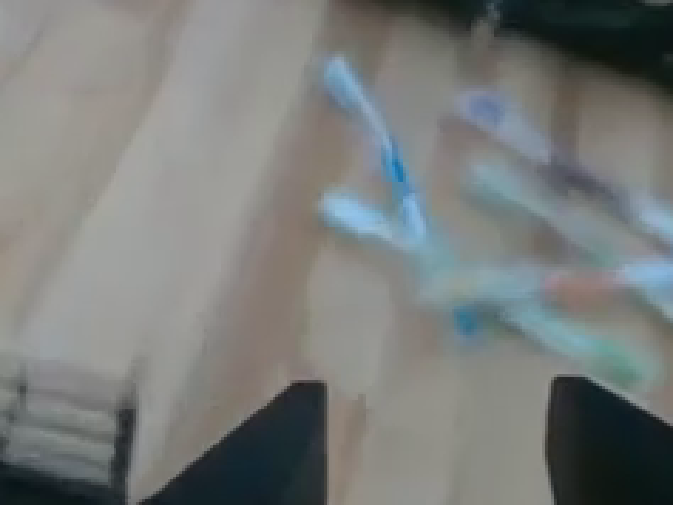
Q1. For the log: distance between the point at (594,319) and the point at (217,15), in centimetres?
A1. 27.9 centimetres.

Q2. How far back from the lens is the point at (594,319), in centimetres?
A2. 48.2 centimetres.

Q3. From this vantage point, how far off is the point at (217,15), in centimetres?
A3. 54.6 centimetres.

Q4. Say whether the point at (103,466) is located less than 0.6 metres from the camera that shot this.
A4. Yep.

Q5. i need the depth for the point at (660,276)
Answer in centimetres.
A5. 50.0 centimetres.

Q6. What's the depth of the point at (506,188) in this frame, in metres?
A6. 0.515 metres.

